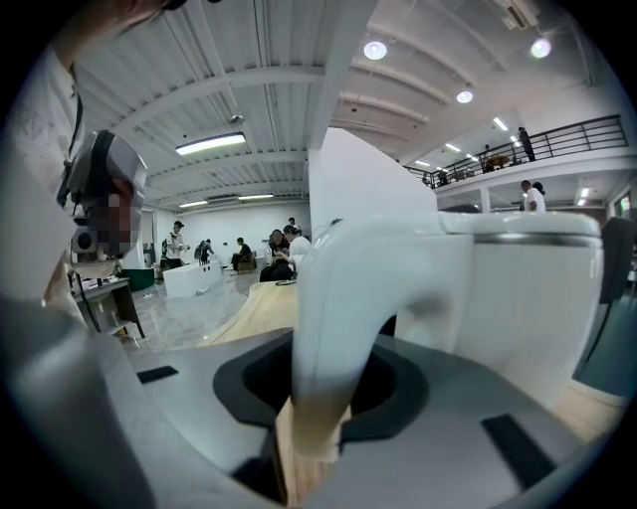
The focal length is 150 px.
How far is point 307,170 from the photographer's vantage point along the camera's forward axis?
11.156 ft

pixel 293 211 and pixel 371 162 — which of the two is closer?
pixel 371 162

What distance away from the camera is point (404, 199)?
3.63 metres

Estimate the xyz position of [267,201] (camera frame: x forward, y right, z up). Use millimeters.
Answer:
(5143, -1983, 1944)

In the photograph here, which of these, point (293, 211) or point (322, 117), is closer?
point (322, 117)

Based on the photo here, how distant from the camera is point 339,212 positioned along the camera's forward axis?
302.2 cm

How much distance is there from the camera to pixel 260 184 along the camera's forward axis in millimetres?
4376

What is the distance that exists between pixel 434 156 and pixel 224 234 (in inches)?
384.74

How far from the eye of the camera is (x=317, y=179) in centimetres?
265.9

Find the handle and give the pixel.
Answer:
[338,297]

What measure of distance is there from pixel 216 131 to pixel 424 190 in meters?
5.39

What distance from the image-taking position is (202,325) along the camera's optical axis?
6.149 ft

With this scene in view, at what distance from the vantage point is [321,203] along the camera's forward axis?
9.160 feet

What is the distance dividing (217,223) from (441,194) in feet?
28.35

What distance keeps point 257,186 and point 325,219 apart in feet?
9.79

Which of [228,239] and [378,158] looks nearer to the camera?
[378,158]

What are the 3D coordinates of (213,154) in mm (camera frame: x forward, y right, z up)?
(2419, -2272, 2105)

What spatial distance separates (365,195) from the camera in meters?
3.21
